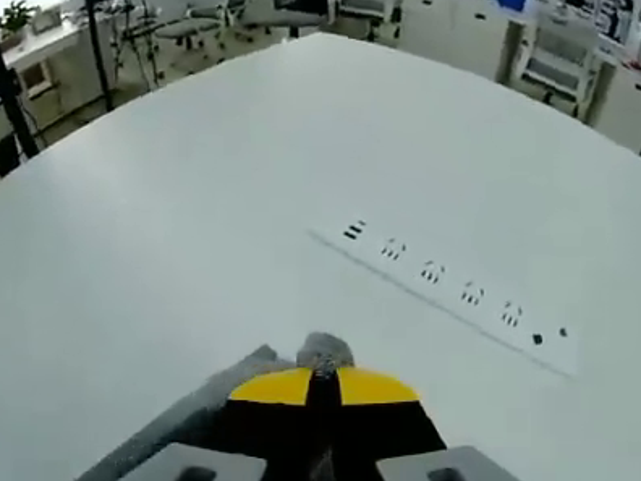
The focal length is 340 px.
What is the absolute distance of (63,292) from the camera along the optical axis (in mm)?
261

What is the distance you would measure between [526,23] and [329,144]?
2.411 metres

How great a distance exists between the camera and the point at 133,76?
2.607 m

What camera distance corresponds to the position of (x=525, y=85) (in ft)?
6.795

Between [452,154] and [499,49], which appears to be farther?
[499,49]

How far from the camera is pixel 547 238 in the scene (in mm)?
333

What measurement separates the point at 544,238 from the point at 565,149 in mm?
276

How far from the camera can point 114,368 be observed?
0.223 m

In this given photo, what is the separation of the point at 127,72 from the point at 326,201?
3422 mm

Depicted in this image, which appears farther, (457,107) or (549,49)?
(549,49)

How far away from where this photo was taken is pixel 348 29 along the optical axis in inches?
98.78

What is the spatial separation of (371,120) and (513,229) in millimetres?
261

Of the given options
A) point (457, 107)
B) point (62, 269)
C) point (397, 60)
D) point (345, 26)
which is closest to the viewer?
point (62, 269)

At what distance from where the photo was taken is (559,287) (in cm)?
29.0

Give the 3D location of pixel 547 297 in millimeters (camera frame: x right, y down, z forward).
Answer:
(224, 60, 282)

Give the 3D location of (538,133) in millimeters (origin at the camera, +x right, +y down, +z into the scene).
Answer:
(395, -184, 504)

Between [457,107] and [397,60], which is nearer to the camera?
[457,107]

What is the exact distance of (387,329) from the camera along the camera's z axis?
0.865 ft

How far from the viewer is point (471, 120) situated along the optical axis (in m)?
0.508

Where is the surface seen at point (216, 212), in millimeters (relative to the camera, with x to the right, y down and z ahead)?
(-108, -28, 344)

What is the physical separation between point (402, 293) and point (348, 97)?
0.378 m

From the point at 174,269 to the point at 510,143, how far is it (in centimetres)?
50.5

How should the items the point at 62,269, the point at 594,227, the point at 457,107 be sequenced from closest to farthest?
1. the point at 62,269
2. the point at 594,227
3. the point at 457,107
